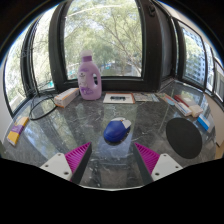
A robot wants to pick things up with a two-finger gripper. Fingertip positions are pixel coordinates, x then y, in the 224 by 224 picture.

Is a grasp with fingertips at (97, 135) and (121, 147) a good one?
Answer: No

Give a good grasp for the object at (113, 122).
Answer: [[101, 131], [127, 139]]

